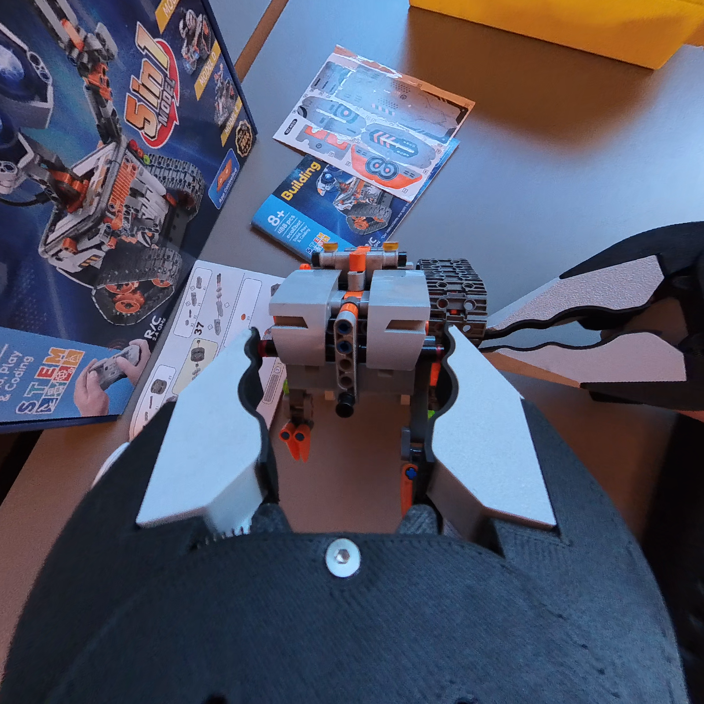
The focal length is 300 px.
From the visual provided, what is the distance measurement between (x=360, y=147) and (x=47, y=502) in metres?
0.447

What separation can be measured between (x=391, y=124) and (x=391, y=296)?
0.282 m

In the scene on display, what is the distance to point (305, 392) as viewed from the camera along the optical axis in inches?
6.38

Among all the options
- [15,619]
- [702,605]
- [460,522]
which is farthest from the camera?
[15,619]

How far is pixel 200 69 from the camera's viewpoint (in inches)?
8.69

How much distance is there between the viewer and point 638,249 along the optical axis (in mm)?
154

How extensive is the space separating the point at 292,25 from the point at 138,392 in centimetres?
43.7

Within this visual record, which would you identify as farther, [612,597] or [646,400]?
[646,400]

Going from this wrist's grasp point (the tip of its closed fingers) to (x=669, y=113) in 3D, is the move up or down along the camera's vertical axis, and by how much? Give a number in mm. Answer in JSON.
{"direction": "up", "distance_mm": 213}

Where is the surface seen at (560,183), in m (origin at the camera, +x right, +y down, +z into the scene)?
(0.197, -0.159, 0.279)

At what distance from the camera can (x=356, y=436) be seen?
0.837ft

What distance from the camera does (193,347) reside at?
27.8cm

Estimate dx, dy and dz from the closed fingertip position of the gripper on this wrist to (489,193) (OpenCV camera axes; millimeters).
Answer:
(133, -139, 132)

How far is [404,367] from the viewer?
0.395 ft

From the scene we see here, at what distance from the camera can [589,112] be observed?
0.289 m

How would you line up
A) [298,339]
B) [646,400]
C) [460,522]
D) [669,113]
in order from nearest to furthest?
[460,522] < [298,339] < [646,400] < [669,113]

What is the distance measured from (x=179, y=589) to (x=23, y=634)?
0.024 metres

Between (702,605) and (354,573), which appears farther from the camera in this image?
(702,605)

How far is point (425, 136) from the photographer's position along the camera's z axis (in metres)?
0.297

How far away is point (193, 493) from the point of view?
6.4 centimetres

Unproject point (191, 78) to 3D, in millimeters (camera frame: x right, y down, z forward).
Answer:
(-118, -200, 216)

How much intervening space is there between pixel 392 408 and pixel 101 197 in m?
0.253

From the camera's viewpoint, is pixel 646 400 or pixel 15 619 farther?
pixel 15 619

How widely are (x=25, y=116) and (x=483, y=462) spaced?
246 mm

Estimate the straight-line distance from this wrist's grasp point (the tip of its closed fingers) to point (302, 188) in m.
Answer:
0.214

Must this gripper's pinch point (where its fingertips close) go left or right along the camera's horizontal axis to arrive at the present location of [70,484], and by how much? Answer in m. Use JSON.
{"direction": "left", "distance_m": 0.254}

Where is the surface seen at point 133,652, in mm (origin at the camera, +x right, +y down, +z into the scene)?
(-30, 41, 41)
